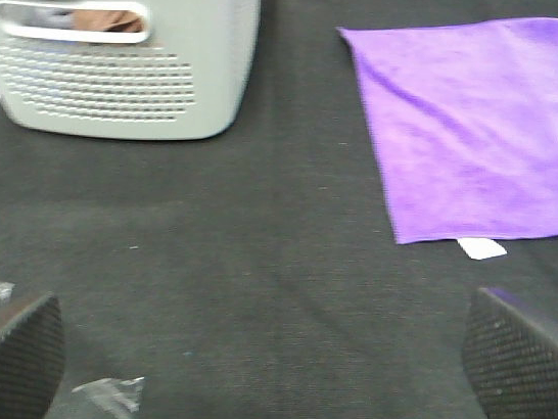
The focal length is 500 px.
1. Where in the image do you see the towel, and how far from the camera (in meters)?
(480,125), 0.528 m
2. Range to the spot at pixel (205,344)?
0.376 m
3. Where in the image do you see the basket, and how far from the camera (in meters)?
(124,62), 0.416 m
